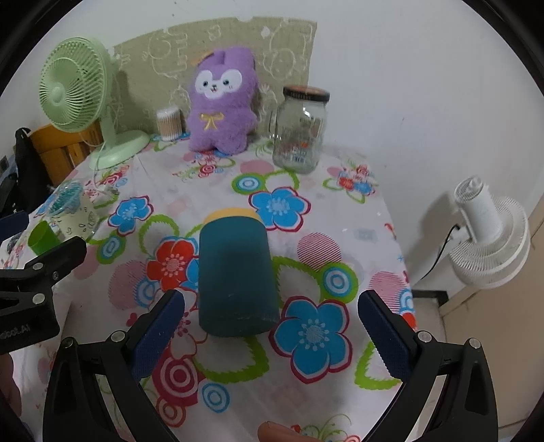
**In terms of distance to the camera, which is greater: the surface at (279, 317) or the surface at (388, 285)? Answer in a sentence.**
That would be the surface at (388, 285).

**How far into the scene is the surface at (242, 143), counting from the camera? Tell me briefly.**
37.1 cm or so.

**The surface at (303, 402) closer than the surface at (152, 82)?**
Yes

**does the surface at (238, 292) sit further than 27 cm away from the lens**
No

